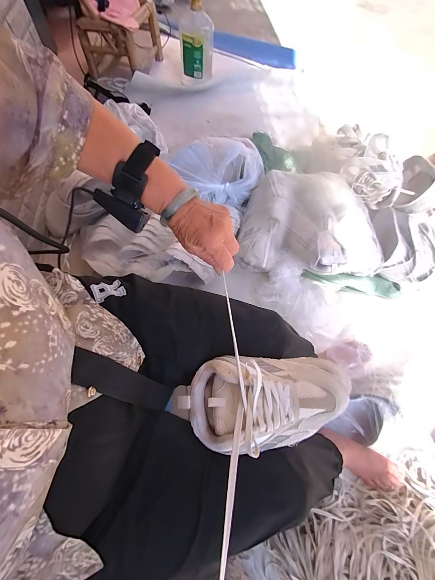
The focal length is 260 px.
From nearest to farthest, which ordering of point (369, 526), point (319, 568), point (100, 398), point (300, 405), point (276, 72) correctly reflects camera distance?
point (100, 398) < point (300, 405) < point (319, 568) < point (369, 526) < point (276, 72)

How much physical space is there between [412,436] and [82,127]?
1.026 metres

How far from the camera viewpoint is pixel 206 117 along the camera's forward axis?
1.283m

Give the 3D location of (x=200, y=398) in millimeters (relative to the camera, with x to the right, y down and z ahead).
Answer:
(-24, 150, 355)

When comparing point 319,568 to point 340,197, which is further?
point 340,197

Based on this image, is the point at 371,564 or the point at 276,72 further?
the point at 276,72

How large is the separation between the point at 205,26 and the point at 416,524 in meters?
1.946

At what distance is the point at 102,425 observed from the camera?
242 mm

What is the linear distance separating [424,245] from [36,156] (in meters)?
1.039

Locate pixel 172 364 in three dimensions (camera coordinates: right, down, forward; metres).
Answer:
(-0.064, 0.106, 0.365)

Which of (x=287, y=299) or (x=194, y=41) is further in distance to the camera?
(x=194, y=41)

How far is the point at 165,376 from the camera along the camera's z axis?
0.357 m

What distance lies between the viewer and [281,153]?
113.4cm

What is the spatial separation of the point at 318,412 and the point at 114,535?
0.275 metres

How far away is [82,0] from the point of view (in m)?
1.135

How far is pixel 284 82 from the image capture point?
1.463 meters

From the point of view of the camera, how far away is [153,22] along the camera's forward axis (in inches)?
54.07

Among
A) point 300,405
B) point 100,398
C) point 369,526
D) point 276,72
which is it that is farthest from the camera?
point 276,72

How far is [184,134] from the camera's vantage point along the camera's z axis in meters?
1.312

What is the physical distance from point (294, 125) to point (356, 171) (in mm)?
652

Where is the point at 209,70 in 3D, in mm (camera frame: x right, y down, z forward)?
(-46, -1224, 1426)

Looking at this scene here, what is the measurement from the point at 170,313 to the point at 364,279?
0.797 m

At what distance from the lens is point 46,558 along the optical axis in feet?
0.684
